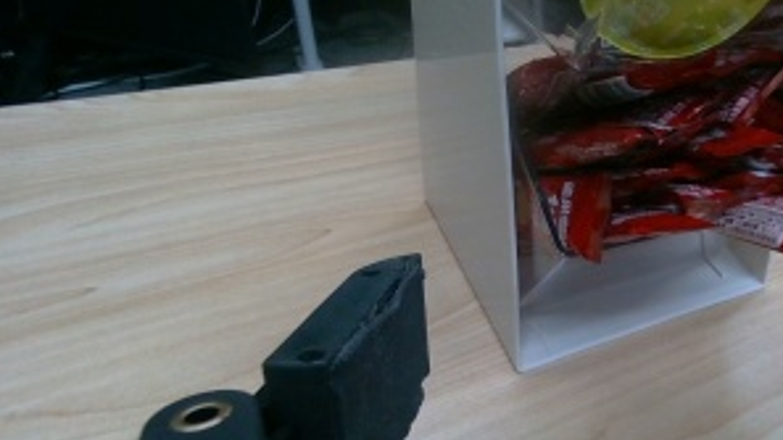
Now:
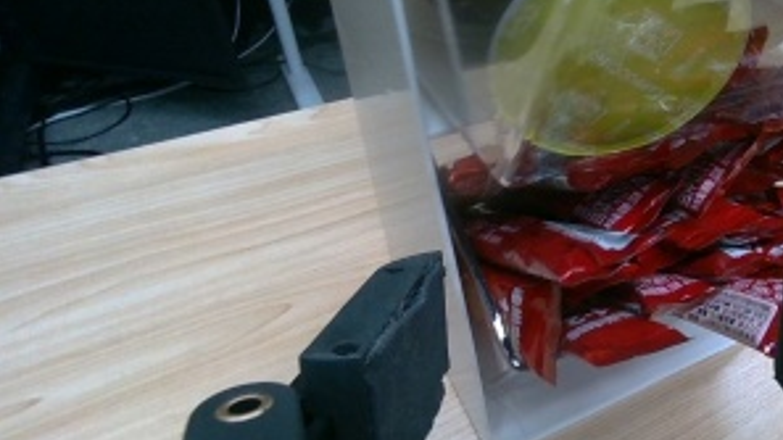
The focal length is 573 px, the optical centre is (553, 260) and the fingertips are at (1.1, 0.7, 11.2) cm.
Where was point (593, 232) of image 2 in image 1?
[646, 122]
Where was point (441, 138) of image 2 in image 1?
[514, 46]
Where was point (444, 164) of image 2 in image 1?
[514, 71]
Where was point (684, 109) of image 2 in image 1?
[731, 21]
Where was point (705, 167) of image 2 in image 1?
[741, 88]
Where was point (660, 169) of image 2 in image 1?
[704, 82]
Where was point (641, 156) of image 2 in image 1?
[689, 67]
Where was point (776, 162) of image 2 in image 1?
out of view
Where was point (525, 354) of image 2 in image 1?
[572, 241]
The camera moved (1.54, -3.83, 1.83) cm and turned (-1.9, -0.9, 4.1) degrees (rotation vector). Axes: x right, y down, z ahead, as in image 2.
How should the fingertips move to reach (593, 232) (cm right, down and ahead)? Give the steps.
Same point in image 1: (646, 122)
Lens distortion: small
Corrected for the turn = (646, 122) rotated by (1.9, 0.9, -4.1) degrees = (645, 95)
Parallax in y = 95 - 232 = -137 px
Pixels from centre = 95 - 260 = -165 px
Depth = (focal length × move down - pixels from centre × move ahead) / parallax = (573 × (-3.83) - (-165) × 1.83) / (-137) = (-2194.59 - (-301.95)) / (-137) = -1892.64 / (-137) = 13.8 cm
Right of the camera = (x - centre x) × depth / focal length = (593 - 553) × 13.8 / 573 = 1.0 cm
Down from the camera = (y - centre y) × depth / focal length = (232 - 260) × 13.8 / 573 = -0.7 cm
From the fingertips = (right, down, depth) - fingertips = (1.0, -0.7, 13.8) - (1.1, 0.7, 11.2) = (-0.1, -1.4, 2.6) cm
If I closed now, would that point be between the fingertips? no
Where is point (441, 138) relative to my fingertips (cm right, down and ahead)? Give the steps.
Same point in image 1: (514, 46)
Lens distortion: small
Corrected for the turn = (514, 46) rotated by (1.9, 0.9, -4.1) degrees = (507, 27)
Parallax in y = 27 - 138 = -111 px
Pixels from centre = 27 - 260 = -233 px
Depth = (focal length × move down - pixels from centre × move ahead) / parallax = (573 × (-3.83) - (-233) × 1.83) / (-111) = (-2194.59 - (-426.39)) / (-111) = -1768.2 / (-111) = 15.9 cm
Right of the camera = (x - centre x) × depth / focal length = (441 - 553) × 15.9 / 573 = -3.1 cm
Down from the camera = (y - centre y) × depth / focal length = (138 - 260) × 15.9 / 573 = -3.4 cm
From the fingertips = (right, down, depth) - fingertips = (-3.1, -3.4, 15.9) - (1.1, 0.7, 11.2) = (-4.2, -4.1, 4.7) cm
If I closed now, would that point be between the fingertips? no
